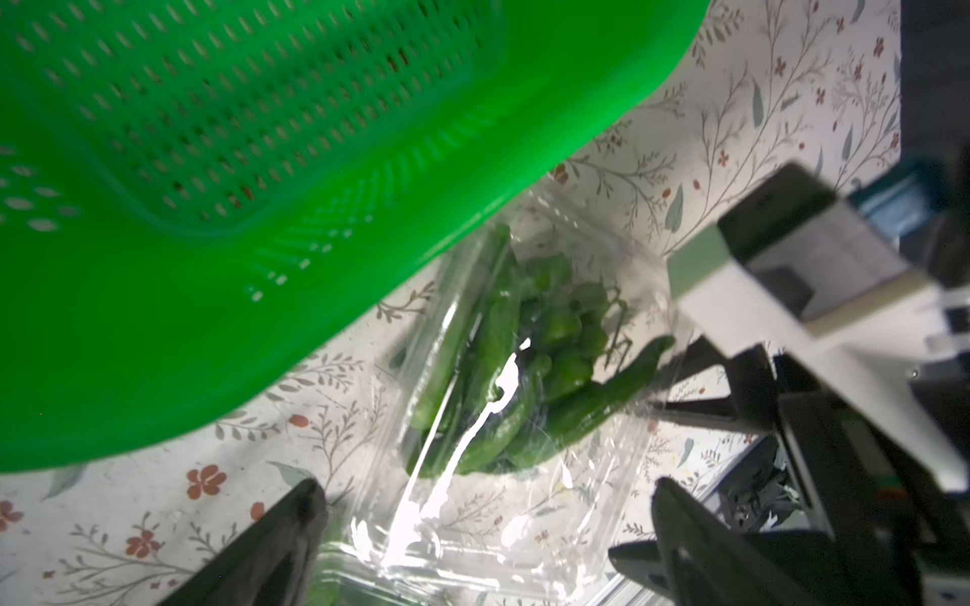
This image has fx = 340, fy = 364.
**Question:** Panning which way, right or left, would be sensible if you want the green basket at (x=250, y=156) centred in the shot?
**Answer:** Left

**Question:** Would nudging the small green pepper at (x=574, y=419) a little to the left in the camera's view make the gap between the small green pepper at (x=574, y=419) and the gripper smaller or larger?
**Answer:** Smaller

